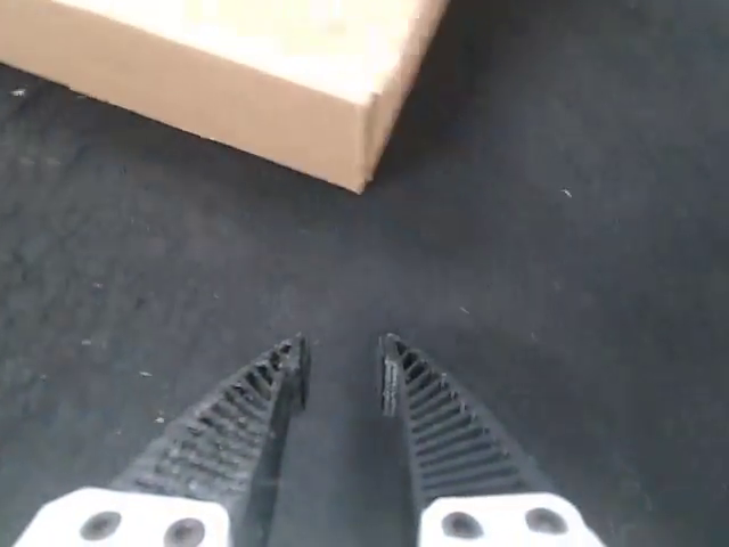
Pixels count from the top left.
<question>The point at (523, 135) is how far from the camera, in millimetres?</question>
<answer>around 157 millimetres</answer>
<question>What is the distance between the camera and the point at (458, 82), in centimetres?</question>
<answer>around 16.2 centimetres</answer>
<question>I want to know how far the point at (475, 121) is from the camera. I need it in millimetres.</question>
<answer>around 158 millimetres</answer>
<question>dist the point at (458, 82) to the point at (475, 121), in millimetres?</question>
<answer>around 14 millimetres</answer>
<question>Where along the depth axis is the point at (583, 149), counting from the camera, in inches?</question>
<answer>around 6.1 inches</answer>
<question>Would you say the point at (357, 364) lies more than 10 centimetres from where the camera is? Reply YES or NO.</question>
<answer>YES</answer>
